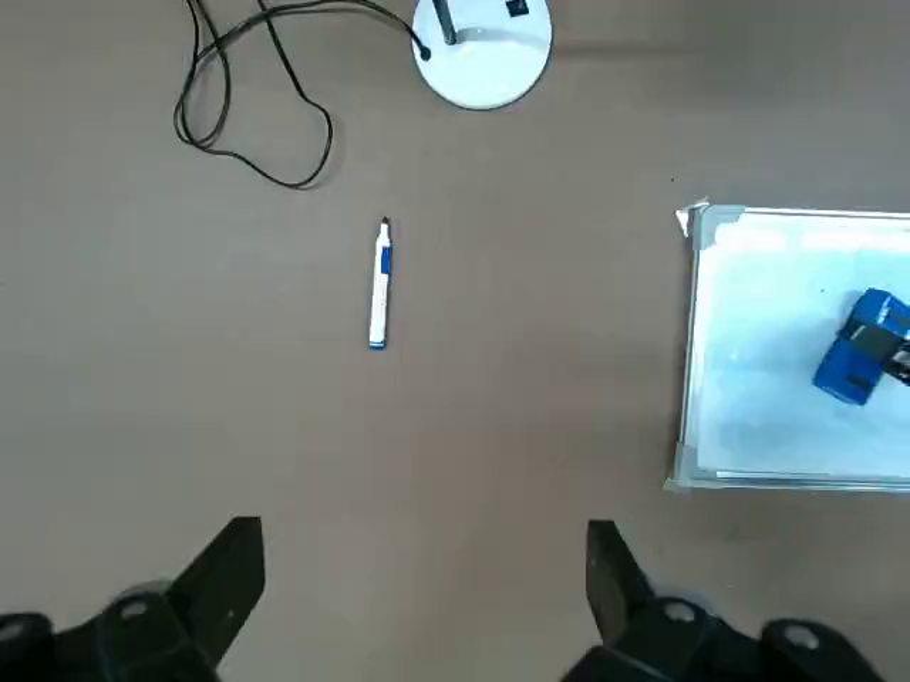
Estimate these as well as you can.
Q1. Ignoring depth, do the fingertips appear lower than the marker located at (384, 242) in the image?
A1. yes

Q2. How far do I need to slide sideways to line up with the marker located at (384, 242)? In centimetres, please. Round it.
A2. left by 7 cm

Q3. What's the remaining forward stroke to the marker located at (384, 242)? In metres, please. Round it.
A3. 0.43 m

